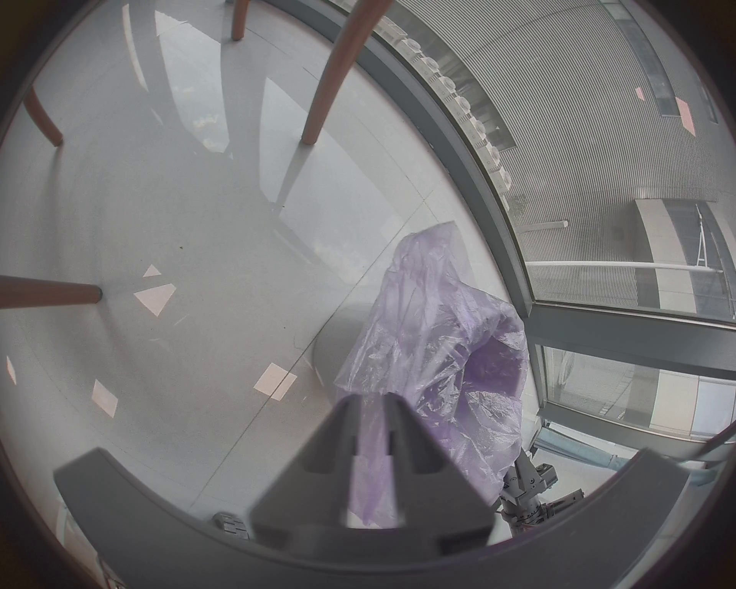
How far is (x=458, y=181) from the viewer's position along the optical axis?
448 mm

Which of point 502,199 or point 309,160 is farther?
point 502,199

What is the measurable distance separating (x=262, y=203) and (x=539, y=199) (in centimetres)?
65.4

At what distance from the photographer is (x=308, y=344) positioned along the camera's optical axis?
316 millimetres

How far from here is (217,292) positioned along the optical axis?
24.3 centimetres

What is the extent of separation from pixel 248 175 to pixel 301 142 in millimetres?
107

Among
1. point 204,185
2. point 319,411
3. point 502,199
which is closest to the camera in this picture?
point 204,185

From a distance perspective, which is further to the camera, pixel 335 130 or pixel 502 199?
pixel 502 199

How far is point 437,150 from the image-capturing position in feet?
1.345

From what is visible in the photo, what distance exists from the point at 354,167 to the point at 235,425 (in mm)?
497

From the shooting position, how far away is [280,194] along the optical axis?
27.1 centimetres

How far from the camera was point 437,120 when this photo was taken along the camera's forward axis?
0.354 m

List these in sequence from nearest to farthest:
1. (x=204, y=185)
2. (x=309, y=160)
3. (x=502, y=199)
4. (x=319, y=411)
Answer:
(x=204, y=185) → (x=309, y=160) → (x=319, y=411) → (x=502, y=199)

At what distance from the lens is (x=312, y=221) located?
0.301m

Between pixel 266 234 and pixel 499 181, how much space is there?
0.591 meters

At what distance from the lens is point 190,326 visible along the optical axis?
0.226 meters

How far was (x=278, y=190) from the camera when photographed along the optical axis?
0.884ft

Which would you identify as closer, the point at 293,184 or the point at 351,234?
the point at 293,184

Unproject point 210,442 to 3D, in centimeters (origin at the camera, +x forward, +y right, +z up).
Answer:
(23.6, -27.0, -25.3)

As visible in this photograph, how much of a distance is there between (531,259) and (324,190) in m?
0.693

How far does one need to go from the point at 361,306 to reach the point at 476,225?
0.424m

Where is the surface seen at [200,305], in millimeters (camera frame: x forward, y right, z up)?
(232, -237, -14)

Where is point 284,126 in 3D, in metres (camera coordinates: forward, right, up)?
(0.256, -0.139, 0.283)
